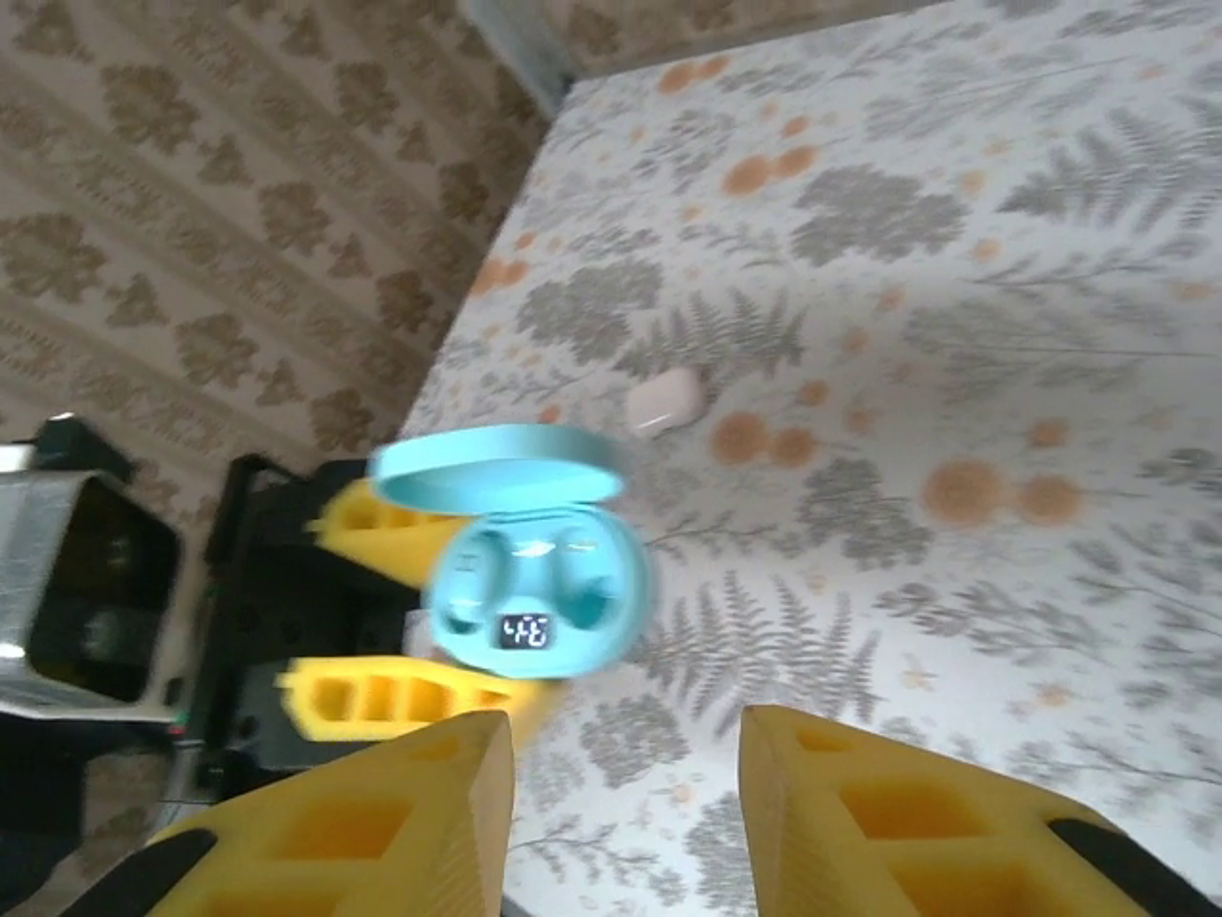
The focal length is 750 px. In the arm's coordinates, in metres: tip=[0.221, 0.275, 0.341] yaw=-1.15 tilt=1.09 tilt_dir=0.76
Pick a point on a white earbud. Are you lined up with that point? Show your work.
White earbud: at (665, 402)
Spot straight below the gripper: (1021, 857)
Error right in the image: about -0.147 m
Error up in the image: about 0.290 m
Image right, in the arm's axes = (cos(yaw), sin(yaw)) = (cos(-1.15), sin(-1.15)) = (0.408, -0.913)
Image up, in the arm's axes = (-sin(yaw), cos(yaw)) = (0.913, 0.408)
Move = error right * image right + error up * image up = -0.147 * (0.408, -0.913) + 0.290 * (0.913, 0.408) = (0.205, 0.253) m
Goal = tip + move = (0.221, 0.275) + (0.205, 0.253) = (0.426, 0.528) m
Distance to move = sqrt(0.205^2 + 0.253^2) = 0.326 m
Lined up (within 0.02 m)? 0.326 >= 0.02, so no
